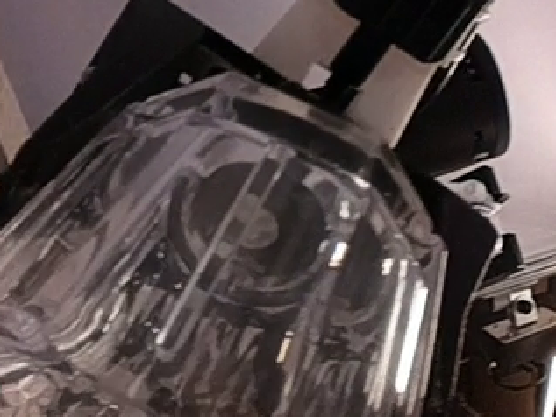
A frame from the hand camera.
Tell me the distance from the camera to the spot at (509, 18). Roughly is fine. Say it as you would aloud.
Answer: Seventy centimetres
depth of the spot at (14, 37)
Roughly is fine. Say it as you would aloud.
Answer: Sixty-five centimetres
distance from camera to the spot at (528, 137)? Roughly is fine. Say it as you would aloud.
Answer: Eighty centimetres
I want to know how far the spot at (509, 18) is from the spot at (76, 41). Roughly is fine. Say it as you would aloud.
Answer: Fifty-two centimetres
From where the camera stands, is the spot at (25, 6) or the spot at (520, 120) closer?
Answer: The spot at (25, 6)
